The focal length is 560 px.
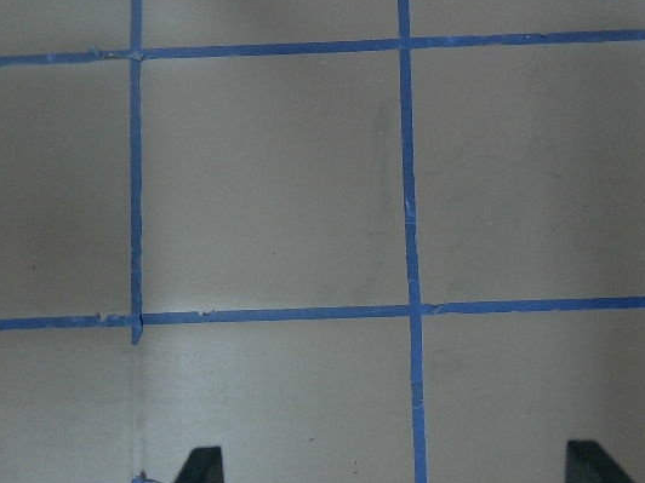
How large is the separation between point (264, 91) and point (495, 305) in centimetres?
28.1

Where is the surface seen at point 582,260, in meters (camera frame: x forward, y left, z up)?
(0.487, -0.229, -0.017)

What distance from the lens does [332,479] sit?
0.487m

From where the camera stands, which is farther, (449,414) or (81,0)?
(81,0)

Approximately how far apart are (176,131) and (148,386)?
0.229 meters

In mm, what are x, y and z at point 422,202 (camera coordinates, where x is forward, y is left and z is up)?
(499, -89, 35)

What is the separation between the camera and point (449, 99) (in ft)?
1.654

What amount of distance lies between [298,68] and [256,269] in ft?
0.609

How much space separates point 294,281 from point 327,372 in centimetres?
8.5

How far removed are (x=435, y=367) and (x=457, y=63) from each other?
272mm

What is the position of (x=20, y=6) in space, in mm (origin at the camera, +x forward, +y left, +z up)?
(535, 278, 217)

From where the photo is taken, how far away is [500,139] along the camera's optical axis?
499 mm

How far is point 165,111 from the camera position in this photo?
519 millimetres

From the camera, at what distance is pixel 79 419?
1.656 ft

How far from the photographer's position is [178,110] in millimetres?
519

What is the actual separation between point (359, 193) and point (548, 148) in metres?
0.173

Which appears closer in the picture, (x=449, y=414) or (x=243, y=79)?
(x=449, y=414)

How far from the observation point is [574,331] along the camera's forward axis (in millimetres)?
483

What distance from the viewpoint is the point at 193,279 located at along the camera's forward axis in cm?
50.7

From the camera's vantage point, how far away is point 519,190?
0.495 meters

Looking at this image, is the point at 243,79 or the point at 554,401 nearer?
the point at 554,401
